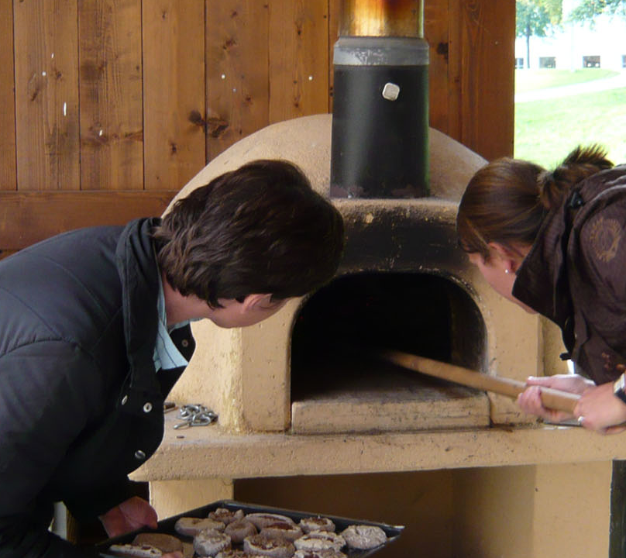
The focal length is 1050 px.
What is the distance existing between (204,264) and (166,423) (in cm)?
123

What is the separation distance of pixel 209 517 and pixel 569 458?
100 centimetres

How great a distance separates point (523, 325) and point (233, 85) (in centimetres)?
150

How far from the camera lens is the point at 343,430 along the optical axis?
2.71 metres

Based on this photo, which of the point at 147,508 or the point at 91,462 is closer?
the point at 91,462

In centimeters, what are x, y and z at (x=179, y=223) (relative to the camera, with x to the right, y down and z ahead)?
(-22, -9, 179)

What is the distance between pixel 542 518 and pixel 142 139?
6.15 ft

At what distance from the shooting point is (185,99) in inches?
146

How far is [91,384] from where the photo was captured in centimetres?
165

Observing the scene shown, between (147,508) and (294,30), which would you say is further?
(294,30)

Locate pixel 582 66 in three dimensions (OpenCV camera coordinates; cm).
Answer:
(381, -301, 1465)

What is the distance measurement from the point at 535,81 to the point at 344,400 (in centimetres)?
1301

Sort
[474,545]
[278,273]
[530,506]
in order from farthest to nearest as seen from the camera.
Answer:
[474,545] → [530,506] → [278,273]

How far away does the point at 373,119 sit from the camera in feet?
9.16

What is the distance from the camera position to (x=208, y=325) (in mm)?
2930

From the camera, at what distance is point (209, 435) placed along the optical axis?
2.71m

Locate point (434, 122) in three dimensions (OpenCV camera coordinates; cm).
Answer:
(44, -56, 375)

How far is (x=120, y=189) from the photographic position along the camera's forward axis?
12.1 feet

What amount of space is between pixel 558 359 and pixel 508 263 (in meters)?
1.02

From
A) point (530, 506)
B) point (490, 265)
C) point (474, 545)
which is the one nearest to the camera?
point (490, 265)

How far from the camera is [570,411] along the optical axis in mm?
2308

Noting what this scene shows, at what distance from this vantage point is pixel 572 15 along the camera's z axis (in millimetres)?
13033

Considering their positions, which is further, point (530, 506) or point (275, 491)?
point (275, 491)
